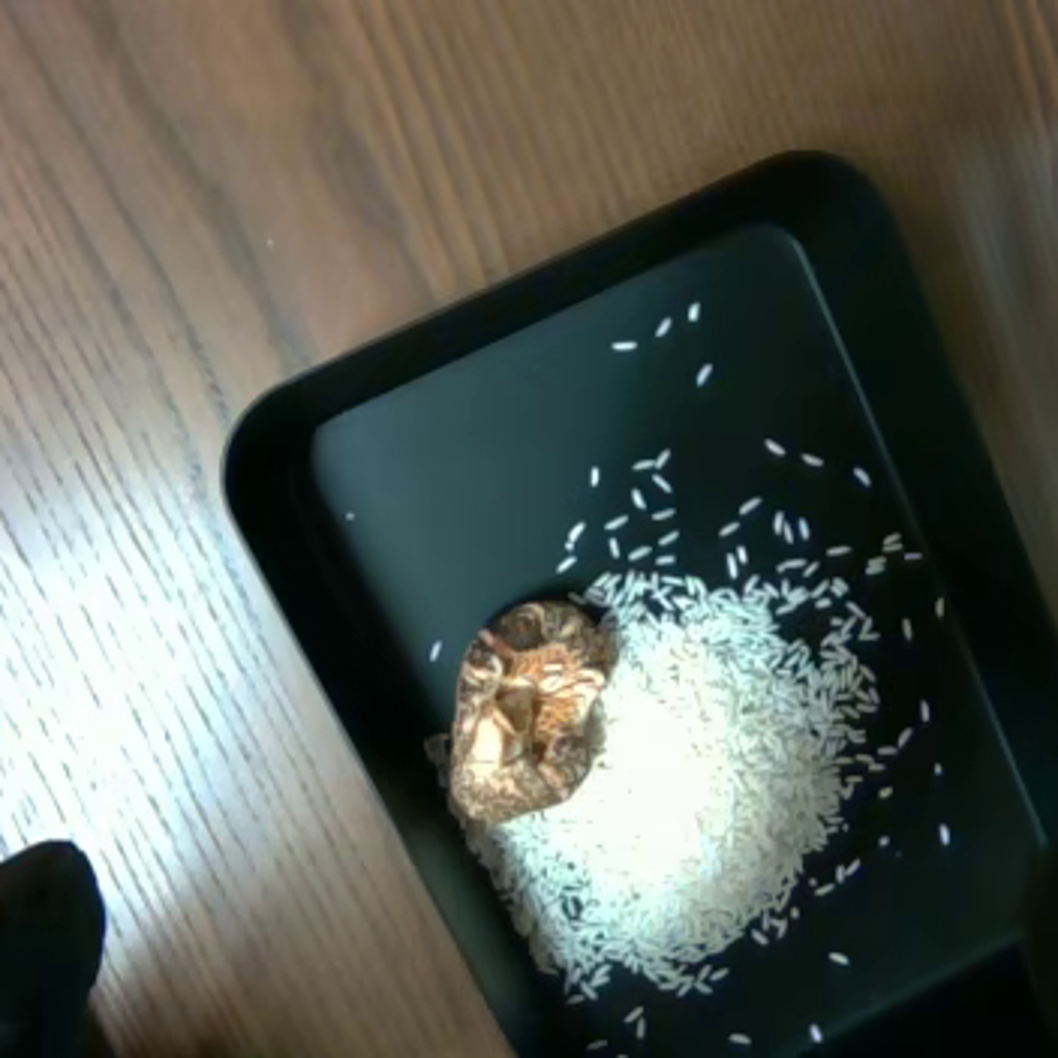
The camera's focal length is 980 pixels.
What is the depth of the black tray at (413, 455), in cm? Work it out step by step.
True size ~ 19.4 cm
Edge pixels: (407, 842), (1024, 557)
Size in pixels = sqrt((1024 - 407)**2 + (842 - 557)**2) = 680 px
Depth = focal length * true size / size in pixels = 980 * 19.4 / 680 = 28.0 cm
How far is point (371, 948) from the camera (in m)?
0.302
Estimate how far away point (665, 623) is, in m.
0.297
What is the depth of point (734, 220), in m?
0.281
